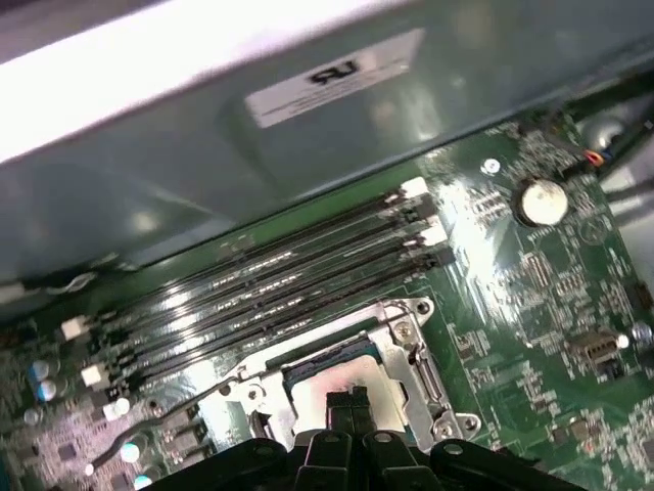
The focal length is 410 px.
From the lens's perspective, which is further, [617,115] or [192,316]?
[617,115]

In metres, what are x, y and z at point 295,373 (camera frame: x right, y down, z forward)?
(-0.013, 0.053, 0.175)

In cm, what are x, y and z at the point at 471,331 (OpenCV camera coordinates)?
(6.5, 3.7, 18.1)

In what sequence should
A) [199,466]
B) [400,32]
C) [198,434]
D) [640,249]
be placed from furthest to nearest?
1. [640,249]
2. [198,434]
3. [199,466]
4. [400,32]

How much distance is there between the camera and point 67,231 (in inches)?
3.91

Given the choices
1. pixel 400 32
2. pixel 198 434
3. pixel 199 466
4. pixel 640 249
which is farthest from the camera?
pixel 640 249

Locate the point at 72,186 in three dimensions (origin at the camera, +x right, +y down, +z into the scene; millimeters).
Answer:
(-47, -12, 74)

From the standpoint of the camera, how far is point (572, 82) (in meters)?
0.16

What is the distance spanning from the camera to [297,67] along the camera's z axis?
0.06 m

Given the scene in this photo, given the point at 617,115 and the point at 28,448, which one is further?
the point at 617,115

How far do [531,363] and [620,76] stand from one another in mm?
147

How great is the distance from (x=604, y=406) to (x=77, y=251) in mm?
222

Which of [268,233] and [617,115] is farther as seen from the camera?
[617,115]

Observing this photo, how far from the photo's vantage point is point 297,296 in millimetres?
177

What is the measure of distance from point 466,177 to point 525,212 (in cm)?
2.9

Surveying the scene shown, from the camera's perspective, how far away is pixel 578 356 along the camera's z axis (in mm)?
181

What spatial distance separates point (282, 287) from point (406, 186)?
6.8cm

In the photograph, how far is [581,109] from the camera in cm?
19.8

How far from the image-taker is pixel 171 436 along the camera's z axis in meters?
0.18

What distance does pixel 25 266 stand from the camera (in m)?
0.12

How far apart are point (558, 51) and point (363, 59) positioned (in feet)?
0.25

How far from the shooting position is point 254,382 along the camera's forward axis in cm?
17.4

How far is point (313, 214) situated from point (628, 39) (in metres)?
0.12
